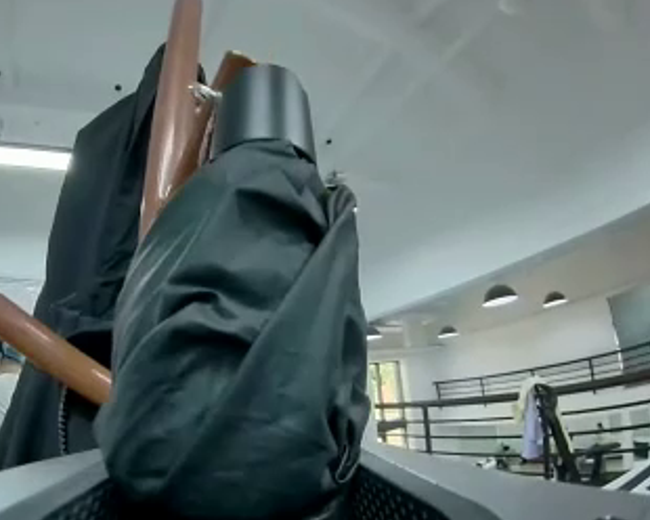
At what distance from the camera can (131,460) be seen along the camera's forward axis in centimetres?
6.9

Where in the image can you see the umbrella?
(235, 372)

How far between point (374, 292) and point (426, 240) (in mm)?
1066

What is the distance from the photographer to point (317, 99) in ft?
9.689

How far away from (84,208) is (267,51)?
2797mm

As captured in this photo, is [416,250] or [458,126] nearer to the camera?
[458,126]

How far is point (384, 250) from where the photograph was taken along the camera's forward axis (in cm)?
439.5

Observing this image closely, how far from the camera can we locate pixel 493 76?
2712 millimetres

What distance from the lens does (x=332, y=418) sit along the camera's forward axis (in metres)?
0.095

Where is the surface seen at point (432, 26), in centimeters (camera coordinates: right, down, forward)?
(97.0, -191.4, 240.0)

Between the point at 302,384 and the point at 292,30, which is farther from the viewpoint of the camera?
the point at 292,30

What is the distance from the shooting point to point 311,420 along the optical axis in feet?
0.289

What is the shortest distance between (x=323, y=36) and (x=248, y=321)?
9.698 ft

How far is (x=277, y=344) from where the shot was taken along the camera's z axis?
0.090 m

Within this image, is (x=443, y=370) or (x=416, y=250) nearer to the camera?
(x=416, y=250)

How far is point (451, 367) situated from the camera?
19.111 feet

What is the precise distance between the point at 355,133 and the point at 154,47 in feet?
6.915

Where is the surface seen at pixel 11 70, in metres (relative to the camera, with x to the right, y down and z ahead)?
(-2.500, -1.773, 1.678)
